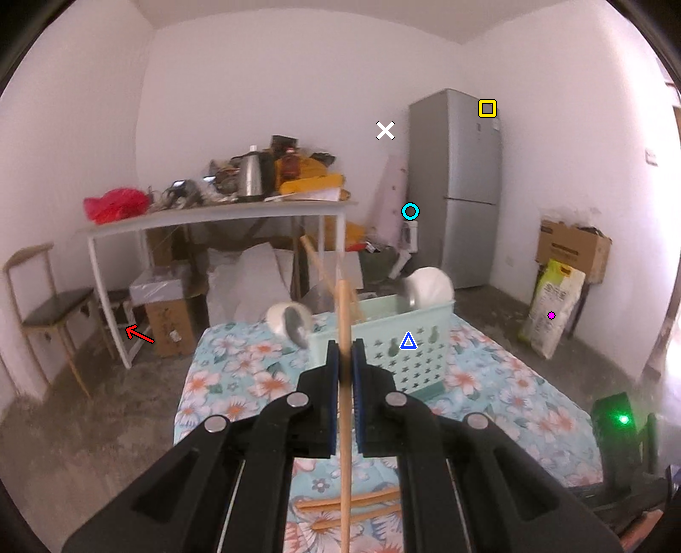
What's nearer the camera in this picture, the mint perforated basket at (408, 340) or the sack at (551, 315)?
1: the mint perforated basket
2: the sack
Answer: 1: the mint perforated basket
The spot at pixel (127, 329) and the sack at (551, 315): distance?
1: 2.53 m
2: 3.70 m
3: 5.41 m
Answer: 1: 2.53 m
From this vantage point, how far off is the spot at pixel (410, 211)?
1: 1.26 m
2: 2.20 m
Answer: 2: 2.20 m
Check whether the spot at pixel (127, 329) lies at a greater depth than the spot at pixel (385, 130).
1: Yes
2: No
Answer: 2: No
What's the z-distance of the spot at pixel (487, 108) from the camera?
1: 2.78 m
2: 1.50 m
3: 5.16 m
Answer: 2: 1.50 m
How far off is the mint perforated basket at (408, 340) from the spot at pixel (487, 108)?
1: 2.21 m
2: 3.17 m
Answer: 1: 2.21 m
